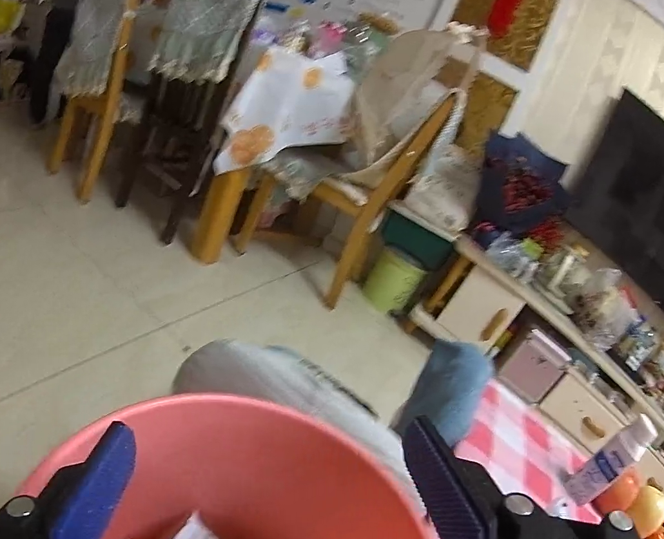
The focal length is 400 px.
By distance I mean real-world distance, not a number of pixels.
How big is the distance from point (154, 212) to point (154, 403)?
59.22 inches

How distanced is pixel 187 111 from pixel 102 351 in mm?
850

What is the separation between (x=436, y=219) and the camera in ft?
5.102

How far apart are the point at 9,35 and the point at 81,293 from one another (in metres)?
2.334

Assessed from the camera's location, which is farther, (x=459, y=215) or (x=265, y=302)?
(x=459, y=215)

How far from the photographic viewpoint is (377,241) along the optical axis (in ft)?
5.642

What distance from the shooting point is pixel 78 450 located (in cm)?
13.8

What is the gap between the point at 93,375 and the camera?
73.9 cm

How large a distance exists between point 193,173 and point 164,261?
316 mm

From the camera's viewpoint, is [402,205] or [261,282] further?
[402,205]

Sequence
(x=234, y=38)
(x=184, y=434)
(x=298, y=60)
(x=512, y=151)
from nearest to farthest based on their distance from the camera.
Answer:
(x=184, y=434) → (x=234, y=38) → (x=298, y=60) → (x=512, y=151)

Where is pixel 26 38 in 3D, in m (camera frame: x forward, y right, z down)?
(1.905, -2.118, -1.852)

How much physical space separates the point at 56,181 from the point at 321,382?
5.418 feet

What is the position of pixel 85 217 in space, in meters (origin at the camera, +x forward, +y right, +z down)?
(1.256, -0.900, -0.221)

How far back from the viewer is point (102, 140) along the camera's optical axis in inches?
49.30

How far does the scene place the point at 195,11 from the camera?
39.23 inches

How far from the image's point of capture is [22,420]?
550 mm

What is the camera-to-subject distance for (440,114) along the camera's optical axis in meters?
1.170

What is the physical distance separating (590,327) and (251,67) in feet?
4.816

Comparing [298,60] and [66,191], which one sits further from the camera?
[66,191]

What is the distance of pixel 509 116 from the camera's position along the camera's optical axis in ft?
5.005

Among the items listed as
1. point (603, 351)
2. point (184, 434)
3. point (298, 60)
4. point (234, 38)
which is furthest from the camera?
point (603, 351)

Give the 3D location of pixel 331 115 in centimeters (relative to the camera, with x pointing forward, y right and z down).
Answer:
(123.7, 1.2, -50.8)
